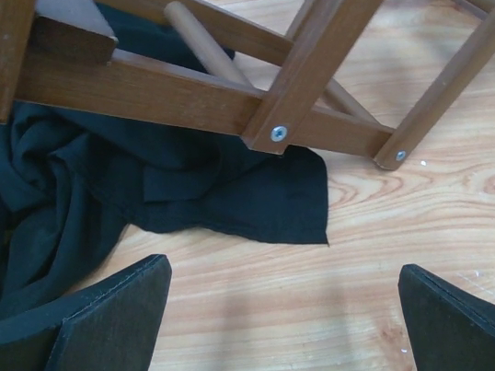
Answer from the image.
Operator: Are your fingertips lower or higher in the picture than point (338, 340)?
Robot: The fingertips are higher in the picture.
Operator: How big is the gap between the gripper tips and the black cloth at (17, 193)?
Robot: The black cloth at (17, 193) is 0.185 metres away.
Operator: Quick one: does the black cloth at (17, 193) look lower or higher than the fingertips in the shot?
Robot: In the shot, the black cloth at (17, 193) appears higher than the fingertips.
